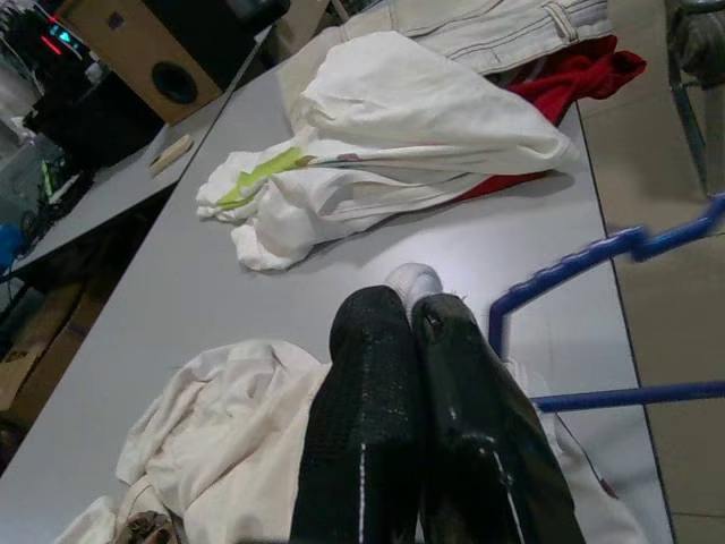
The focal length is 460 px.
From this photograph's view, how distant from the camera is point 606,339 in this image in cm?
27.2

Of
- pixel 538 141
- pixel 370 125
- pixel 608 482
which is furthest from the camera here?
pixel 370 125

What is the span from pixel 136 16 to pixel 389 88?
897 mm

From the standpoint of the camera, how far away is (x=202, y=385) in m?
0.421

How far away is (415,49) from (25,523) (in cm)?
62.6

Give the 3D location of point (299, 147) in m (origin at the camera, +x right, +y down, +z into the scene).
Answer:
(-0.083, -0.152, 0.556)

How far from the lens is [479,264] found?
1.184ft

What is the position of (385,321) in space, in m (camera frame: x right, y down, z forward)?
(0.003, 0.008, 0.080)

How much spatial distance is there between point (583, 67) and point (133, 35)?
41.09 inches

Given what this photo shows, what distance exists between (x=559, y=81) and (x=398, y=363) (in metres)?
0.423

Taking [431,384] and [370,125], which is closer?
[431,384]

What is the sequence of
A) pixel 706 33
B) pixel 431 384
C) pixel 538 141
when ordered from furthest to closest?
pixel 706 33
pixel 538 141
pixel 431 384

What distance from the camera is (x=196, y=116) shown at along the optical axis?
116.4 centimetres

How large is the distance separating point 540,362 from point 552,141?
16.6 cm

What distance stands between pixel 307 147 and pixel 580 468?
1.340ft

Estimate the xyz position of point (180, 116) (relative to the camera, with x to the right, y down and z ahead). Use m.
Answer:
(-0.502, -0.422, 1.224)

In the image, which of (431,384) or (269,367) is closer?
(431,384)

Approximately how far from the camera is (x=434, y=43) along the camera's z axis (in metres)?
0.446

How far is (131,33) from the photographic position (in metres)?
1.056

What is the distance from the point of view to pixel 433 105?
0.383 metres

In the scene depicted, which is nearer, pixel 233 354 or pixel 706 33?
pixel 233 354

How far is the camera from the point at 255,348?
1.406 feet

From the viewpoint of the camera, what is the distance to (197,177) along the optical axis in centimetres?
86.1
